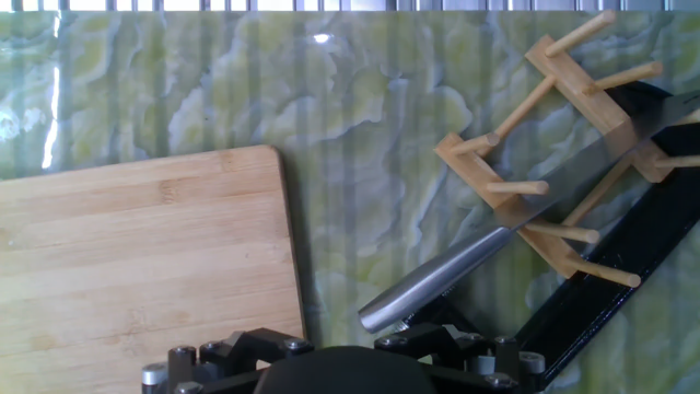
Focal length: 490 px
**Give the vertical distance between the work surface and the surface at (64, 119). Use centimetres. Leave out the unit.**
0

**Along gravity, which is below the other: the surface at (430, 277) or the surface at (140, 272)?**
surface at (140, 272)

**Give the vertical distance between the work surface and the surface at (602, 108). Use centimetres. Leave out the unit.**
2

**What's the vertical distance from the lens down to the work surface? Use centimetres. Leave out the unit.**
43

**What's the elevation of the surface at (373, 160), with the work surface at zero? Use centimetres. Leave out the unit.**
0

